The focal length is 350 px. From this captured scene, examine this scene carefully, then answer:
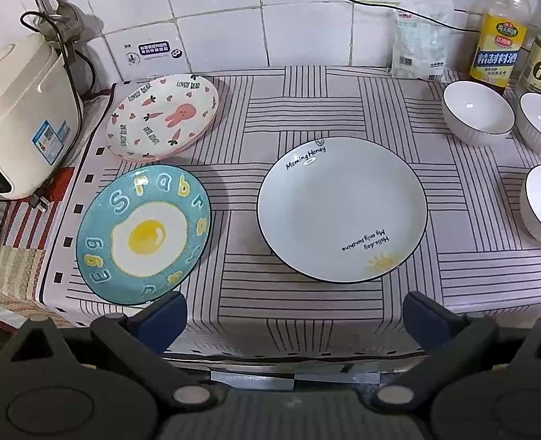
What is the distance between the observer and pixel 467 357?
6.8 cm

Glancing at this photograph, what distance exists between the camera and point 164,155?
1.555 feet

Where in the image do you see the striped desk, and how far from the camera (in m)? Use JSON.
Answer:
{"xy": [241, 111], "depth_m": 0.506}

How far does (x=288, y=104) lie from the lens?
1.659 ft

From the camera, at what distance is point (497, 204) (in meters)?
0.382

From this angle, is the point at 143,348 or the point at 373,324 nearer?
the point at 143,348

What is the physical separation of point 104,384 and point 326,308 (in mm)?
316

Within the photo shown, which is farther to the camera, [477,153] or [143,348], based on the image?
[477,153]

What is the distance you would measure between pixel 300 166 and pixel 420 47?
12.32 inches

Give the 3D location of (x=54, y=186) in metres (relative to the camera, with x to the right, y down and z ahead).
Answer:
(-0.367, -0.058, 0.496)

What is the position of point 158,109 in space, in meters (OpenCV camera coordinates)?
(-0.191, -0.188, 0.541)

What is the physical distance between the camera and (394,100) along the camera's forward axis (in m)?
0.493

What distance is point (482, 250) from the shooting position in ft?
1.172

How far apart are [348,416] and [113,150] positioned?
52.2cm

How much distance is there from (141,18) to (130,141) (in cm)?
22.8

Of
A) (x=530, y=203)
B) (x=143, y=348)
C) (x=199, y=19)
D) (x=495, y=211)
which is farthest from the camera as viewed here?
(x=199, y=19)

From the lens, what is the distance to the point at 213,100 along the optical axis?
51.3cm

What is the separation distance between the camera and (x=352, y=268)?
360 millimetres
